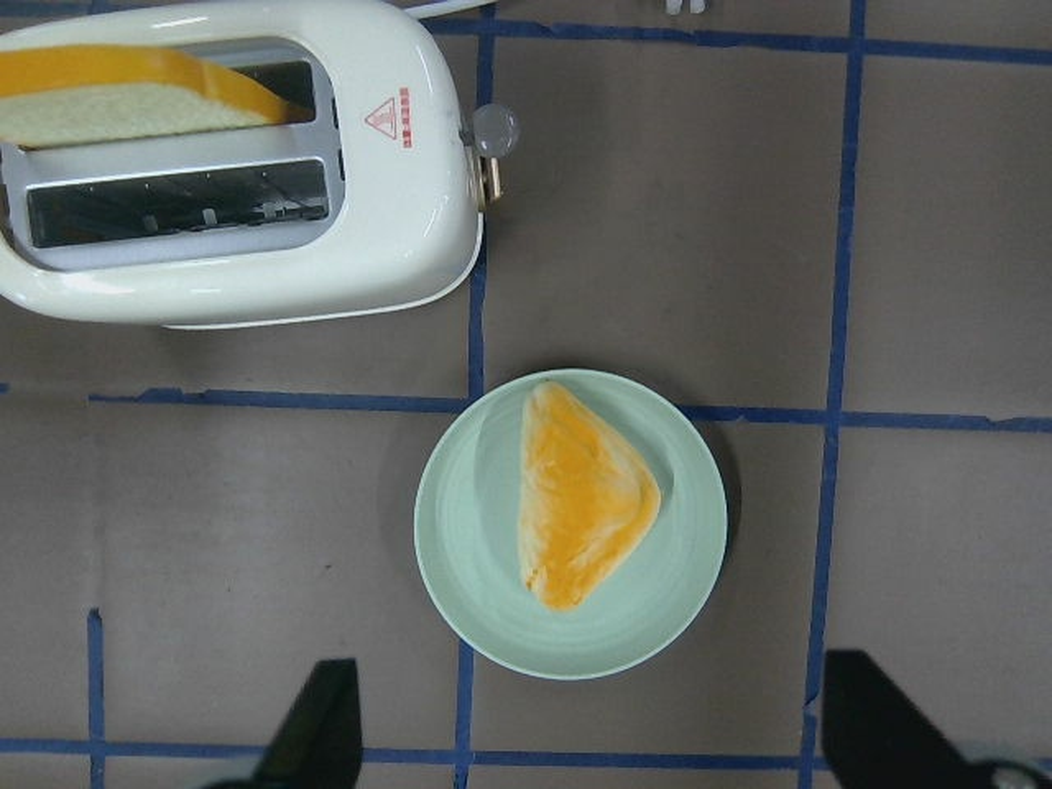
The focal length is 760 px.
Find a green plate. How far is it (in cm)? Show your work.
Location: (659, 590)
Edge pixels: (415, 524), (725, 524)
Apparent size = 725 - 415 = 310 px
True size ≈ 19.9 cm
Depth = focal length · true size / apparent size = 760 · 19.9 / 310 = 48.8 cm
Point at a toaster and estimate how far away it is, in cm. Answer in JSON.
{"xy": [346, 212], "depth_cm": 33.0}
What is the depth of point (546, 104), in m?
0.486
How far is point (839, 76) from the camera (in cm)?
49.0
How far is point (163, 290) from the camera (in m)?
0.333
